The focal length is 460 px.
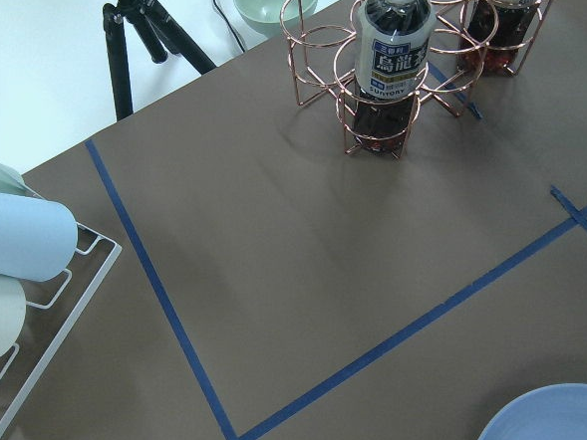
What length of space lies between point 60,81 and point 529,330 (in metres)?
1.13

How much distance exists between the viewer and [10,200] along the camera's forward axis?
0.38m

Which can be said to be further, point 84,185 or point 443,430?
point 84,185

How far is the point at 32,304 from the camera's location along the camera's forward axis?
47.4 cm

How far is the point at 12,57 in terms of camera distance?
116.7 cm

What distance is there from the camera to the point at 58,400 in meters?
0.45

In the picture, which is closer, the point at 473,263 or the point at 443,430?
the point at 443,430

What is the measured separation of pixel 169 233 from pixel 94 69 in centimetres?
79.9

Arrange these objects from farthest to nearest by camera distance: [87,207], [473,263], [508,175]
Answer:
1. [87,207]
2. [508,175]
3. [473,263]

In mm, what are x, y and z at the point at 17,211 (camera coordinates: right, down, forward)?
(-226, -7, 381)

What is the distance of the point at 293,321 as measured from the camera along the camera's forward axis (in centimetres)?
45.4

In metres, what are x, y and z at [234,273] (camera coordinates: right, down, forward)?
(-0.061, 0.055, 0.481)

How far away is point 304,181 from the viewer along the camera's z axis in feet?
1.68

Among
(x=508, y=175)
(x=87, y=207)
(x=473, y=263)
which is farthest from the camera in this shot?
(x=87, y=207)

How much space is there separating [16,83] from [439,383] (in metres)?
1.18

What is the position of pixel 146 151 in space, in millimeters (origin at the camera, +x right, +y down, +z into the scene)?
(-174, -81, 552)

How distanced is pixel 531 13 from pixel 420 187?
0.21 meters

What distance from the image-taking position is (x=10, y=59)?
1165mm

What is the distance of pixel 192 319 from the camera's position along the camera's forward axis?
0.47 meters

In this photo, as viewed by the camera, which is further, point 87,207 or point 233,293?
point 87,207

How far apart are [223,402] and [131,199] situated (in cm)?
24.8

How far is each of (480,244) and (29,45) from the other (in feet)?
3.97

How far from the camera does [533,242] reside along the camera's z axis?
457mm
